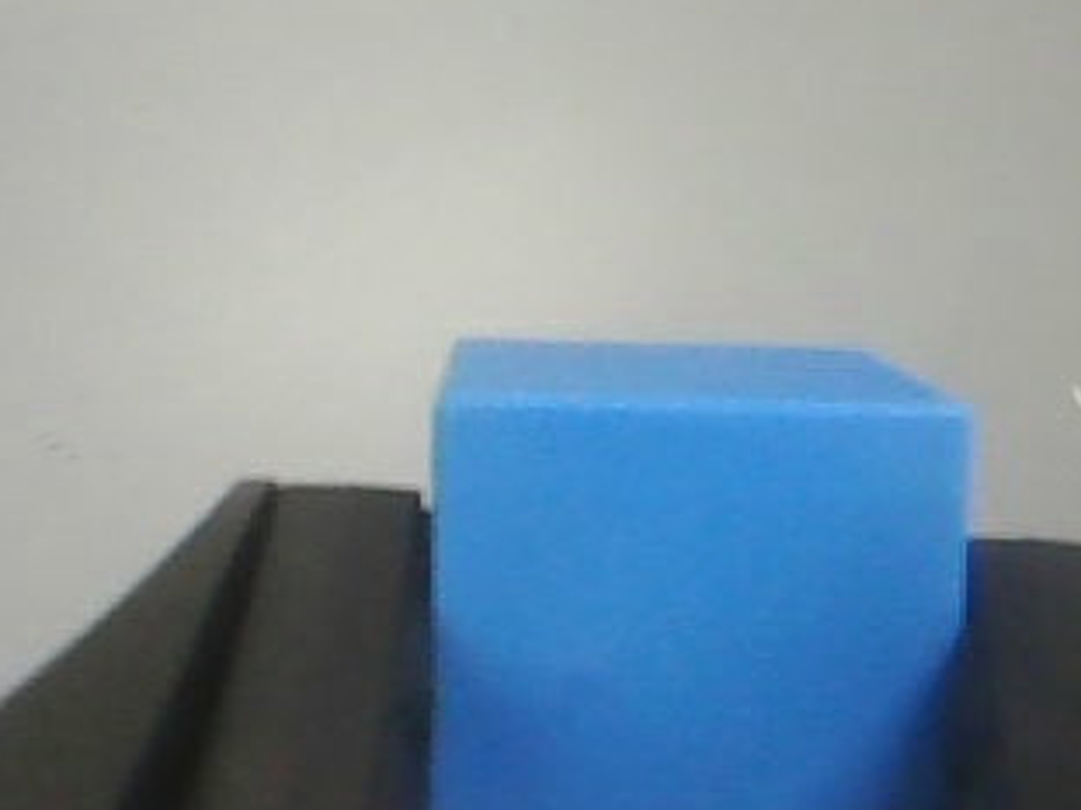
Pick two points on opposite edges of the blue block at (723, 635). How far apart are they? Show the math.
Physical size: about 3.1 cm
Opposite edges: (439, 631), (954, 639)
Apparent size = sqrt((954 - 439)^2 + (639 - 631)^2) = 515 px
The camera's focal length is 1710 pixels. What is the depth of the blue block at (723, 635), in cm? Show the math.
Depth = focal length * physical size / apparent size = 1710 * 3.1 / 515 = 10.3 cm
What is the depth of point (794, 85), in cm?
144.2
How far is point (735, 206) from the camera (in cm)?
137.4
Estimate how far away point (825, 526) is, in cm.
10.4
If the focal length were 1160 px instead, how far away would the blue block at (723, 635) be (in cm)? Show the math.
Depth = focal length * physical size / apparent size = 1160 * 3.1 / 515 = 7.0 cm
